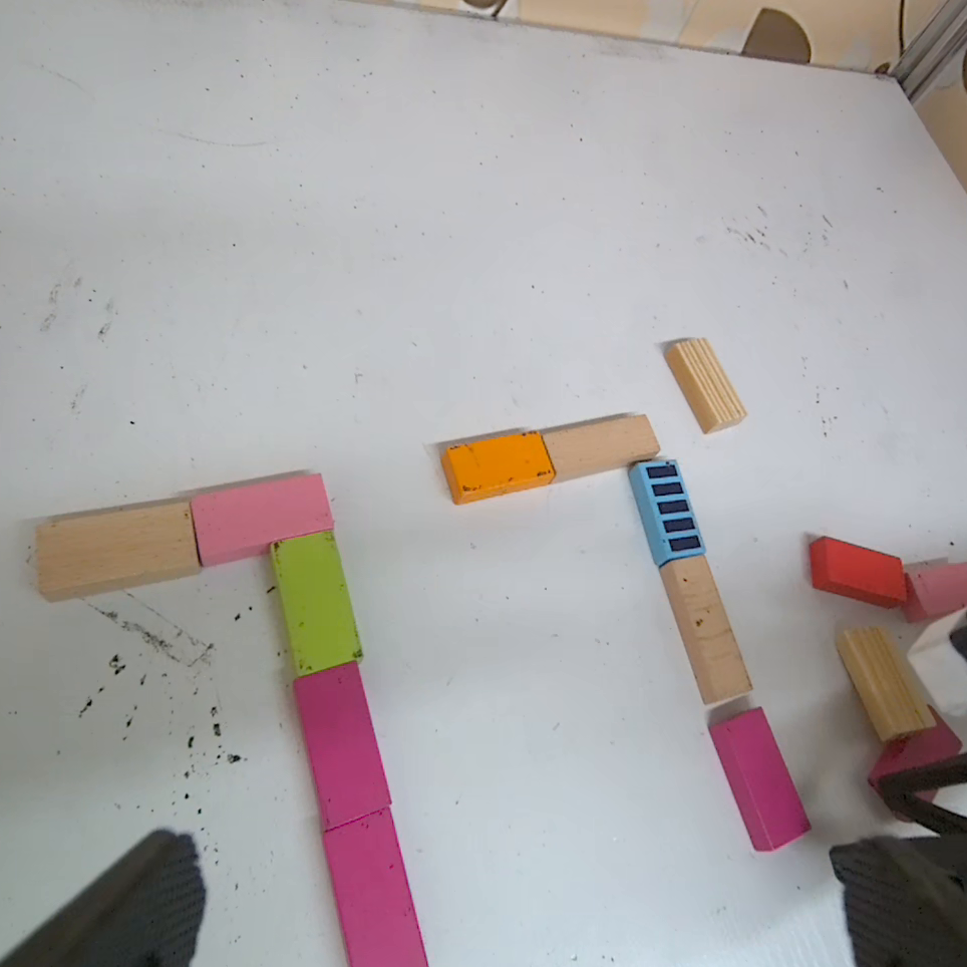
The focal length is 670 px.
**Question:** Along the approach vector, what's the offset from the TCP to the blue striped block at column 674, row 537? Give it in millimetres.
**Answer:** 272 millimetres

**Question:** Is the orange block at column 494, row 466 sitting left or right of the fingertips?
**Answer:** left

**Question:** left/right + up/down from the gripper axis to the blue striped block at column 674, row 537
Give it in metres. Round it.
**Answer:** right by 0.08 metres, then down by 0.11 metres

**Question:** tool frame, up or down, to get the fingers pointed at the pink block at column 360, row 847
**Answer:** down

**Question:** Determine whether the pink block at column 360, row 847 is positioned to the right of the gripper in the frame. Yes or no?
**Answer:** no

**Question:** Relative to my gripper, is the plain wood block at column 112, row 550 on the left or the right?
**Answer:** left

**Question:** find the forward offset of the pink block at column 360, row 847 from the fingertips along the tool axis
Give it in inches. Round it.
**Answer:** 5 inches

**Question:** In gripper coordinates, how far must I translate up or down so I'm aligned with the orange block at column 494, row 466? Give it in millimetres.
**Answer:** down by 68 millimetres

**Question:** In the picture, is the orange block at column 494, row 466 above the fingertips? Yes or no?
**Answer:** yes

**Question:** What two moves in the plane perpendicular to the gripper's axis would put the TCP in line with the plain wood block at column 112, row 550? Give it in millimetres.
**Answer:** left by 180 millimetres, then down by 65 millimetres

